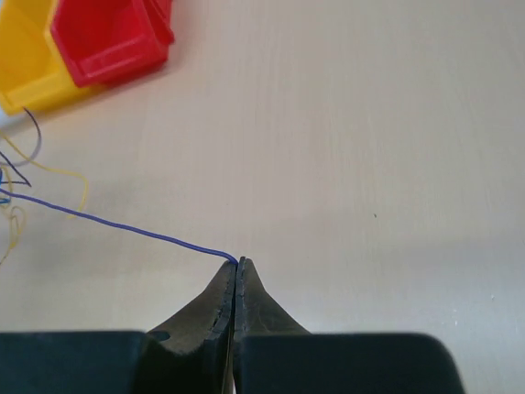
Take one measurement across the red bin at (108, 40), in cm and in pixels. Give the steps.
Real span ≈ 13.1 cm
Edge pixels: (56, 43), (169, 43)
Apparent span = 169 - 56 = 113 px
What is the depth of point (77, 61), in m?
0.432
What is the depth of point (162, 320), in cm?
30.4
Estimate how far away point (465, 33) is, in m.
0.298
